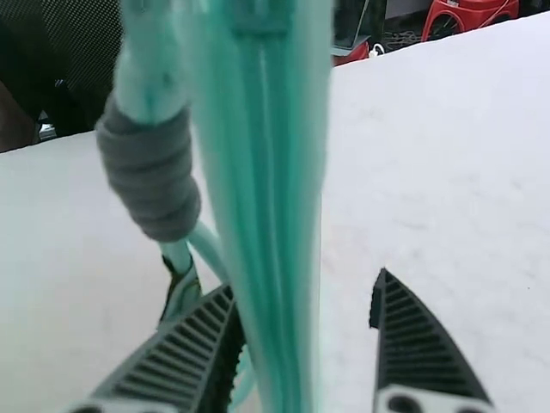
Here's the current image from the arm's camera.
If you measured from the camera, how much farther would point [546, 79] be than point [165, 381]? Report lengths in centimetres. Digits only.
29.2

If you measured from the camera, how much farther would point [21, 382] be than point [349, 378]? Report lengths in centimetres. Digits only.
3.5

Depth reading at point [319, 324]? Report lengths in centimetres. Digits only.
23.9

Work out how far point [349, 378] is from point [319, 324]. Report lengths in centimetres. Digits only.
3.6

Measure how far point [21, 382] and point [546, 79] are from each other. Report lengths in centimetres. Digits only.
50.4

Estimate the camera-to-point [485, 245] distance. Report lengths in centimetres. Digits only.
25.8

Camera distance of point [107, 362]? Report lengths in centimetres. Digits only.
24.8

